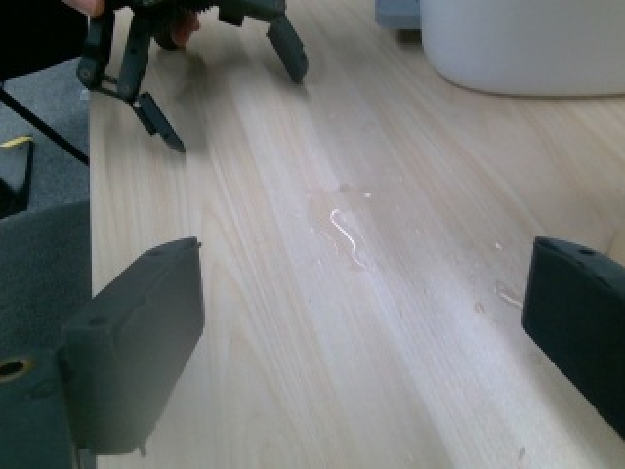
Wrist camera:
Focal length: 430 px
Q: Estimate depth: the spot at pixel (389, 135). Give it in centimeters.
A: 25.7 centimeters from the camera.
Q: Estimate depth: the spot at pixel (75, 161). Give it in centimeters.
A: 136.0 centimeters from the camera.
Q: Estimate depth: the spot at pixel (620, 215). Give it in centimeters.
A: 20.2 centimeters from the camera.
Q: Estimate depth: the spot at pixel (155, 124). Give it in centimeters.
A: 26.1 centimeters from the camera.
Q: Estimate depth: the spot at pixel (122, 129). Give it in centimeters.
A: 30.8 centimeters from the camera.
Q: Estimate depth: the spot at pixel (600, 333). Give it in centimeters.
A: 7.4 centimeters from the camera.
